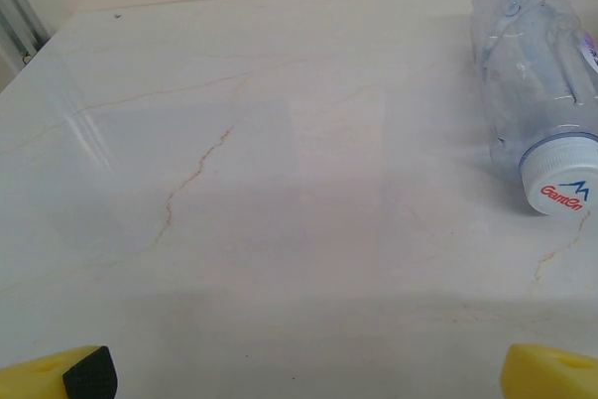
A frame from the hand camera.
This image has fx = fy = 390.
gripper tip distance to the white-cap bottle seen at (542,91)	0.16 m
